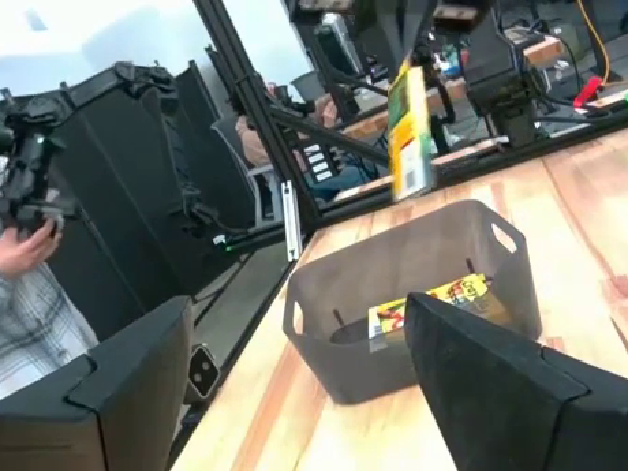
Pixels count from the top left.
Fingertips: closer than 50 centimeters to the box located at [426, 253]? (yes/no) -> yes
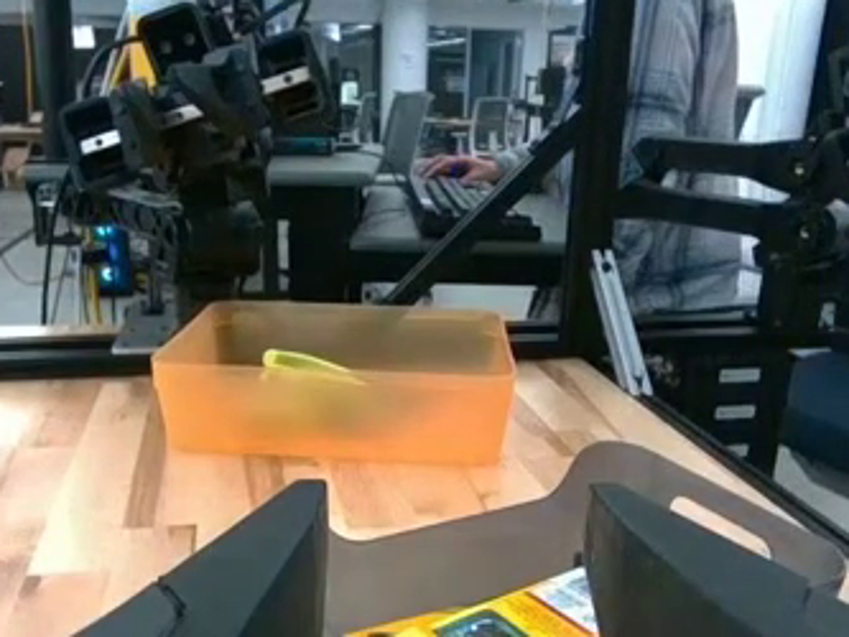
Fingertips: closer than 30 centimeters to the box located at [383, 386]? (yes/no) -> no
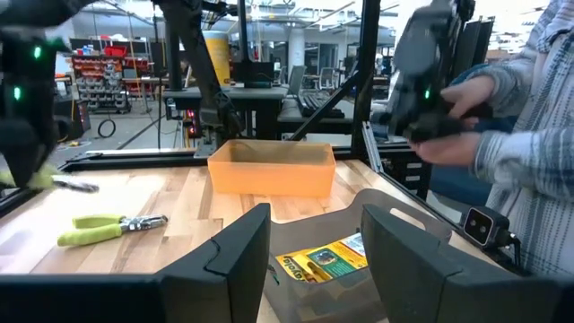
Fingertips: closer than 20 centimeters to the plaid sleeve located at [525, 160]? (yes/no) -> no
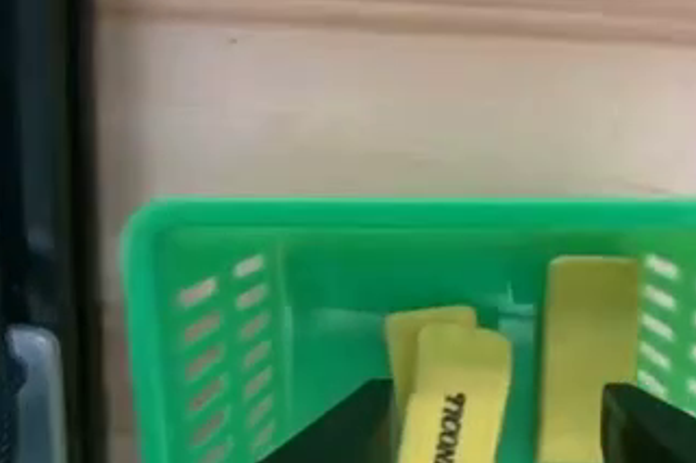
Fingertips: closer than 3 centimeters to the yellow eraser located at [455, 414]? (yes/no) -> no
